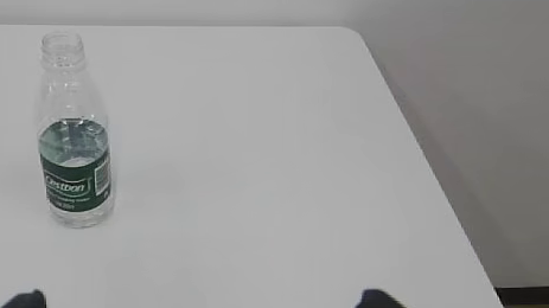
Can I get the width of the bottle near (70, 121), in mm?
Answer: About 52 mm across.
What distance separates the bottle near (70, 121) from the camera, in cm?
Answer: Somewhere near 43.8 cm.
